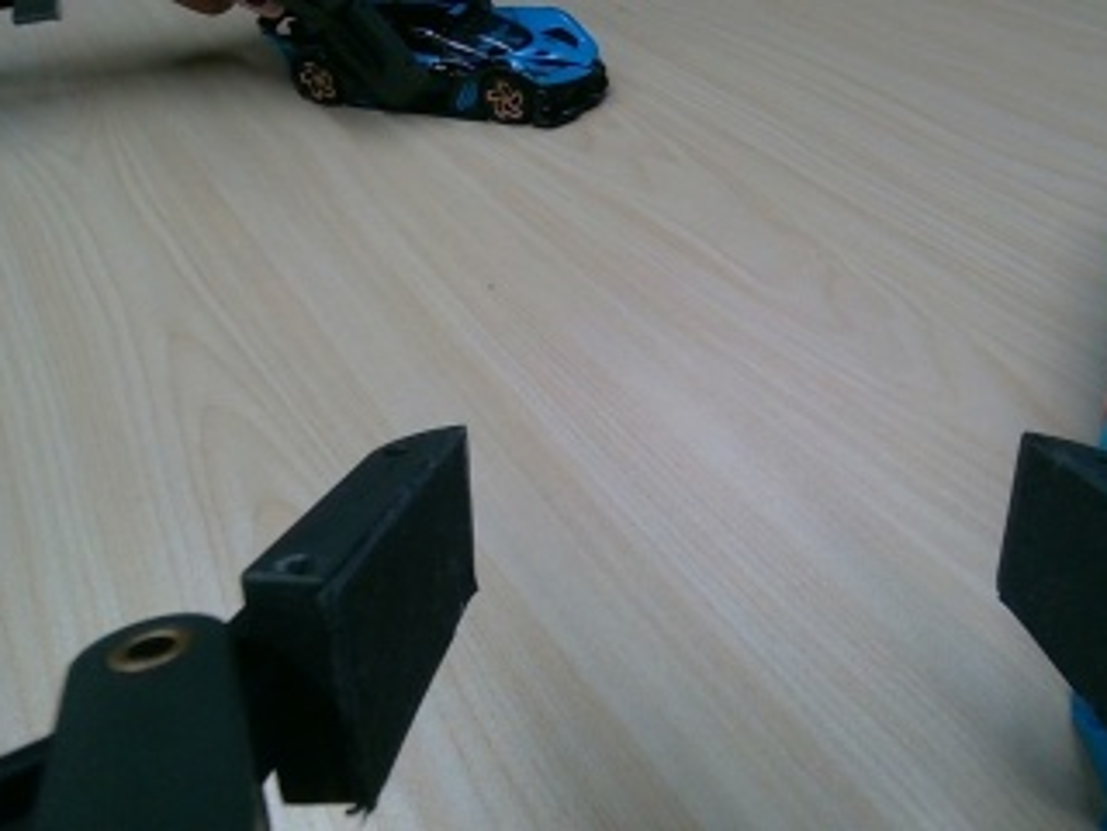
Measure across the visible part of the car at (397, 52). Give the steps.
Physical size ≈ 14.9 cm
Opposite edges: (272, 40), (606, 73)
Size in the image = √((606 - 272)² + (73 - 40)²) = 336 px
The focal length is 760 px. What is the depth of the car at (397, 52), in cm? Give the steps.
Depth = focal length × physical size / size in the image = 760 × 14.9 / 336 = 33.7 cm
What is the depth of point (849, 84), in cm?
35.0
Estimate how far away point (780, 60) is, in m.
0.37
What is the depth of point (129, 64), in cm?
37.7
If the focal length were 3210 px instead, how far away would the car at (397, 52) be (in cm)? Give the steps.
Depth = focal length × physical size / size in the image = 3210 × 14.9 / 336 = 142.3 cm
